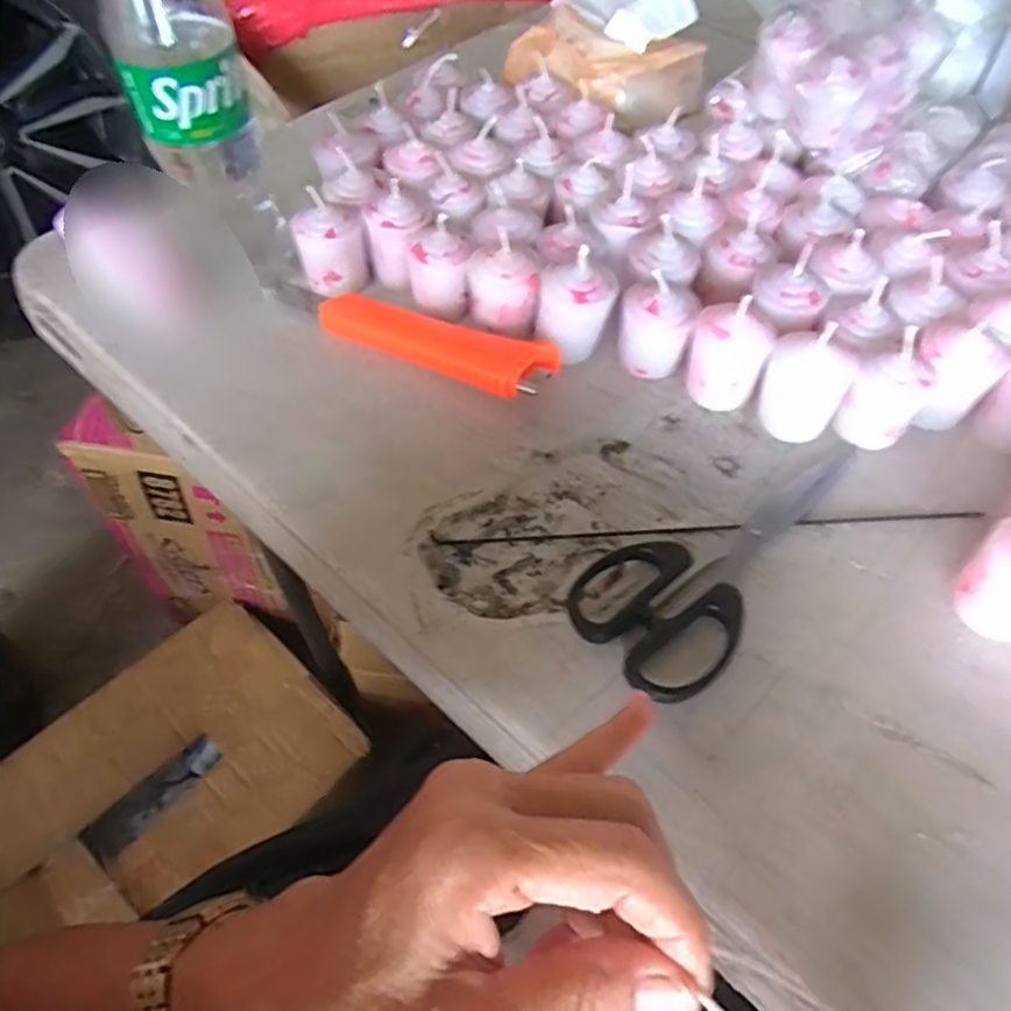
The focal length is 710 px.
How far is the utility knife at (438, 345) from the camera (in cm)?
38.0
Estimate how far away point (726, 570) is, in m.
0.310
